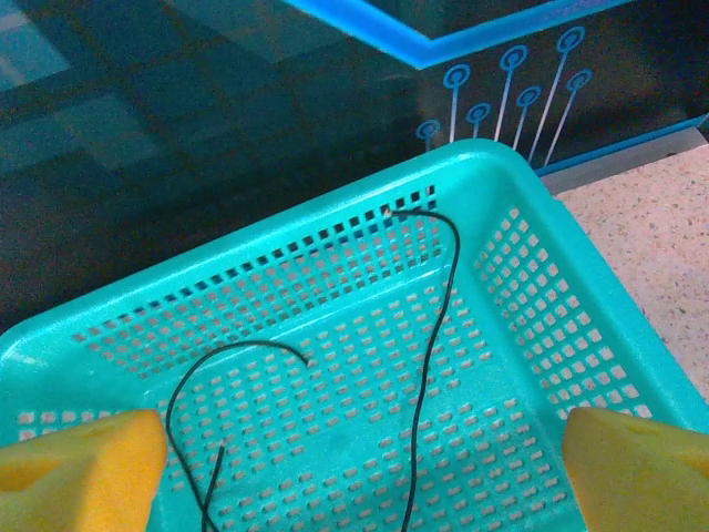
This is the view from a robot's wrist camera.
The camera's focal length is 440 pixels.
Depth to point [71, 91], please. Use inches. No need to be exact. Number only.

8

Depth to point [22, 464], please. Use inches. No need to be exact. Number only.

3

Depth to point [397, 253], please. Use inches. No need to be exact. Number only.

12

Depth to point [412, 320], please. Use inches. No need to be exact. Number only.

13

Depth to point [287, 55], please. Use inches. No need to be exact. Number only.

9

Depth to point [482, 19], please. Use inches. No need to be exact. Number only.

9

